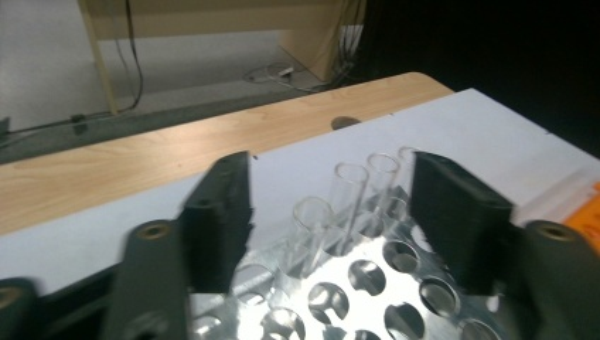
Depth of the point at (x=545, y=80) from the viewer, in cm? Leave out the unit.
92
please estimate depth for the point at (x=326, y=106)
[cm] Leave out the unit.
43
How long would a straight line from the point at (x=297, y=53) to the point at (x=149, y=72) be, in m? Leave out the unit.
0.93
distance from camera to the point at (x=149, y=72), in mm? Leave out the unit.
1697
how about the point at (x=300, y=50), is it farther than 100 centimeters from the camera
yes
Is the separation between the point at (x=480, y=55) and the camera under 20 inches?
no
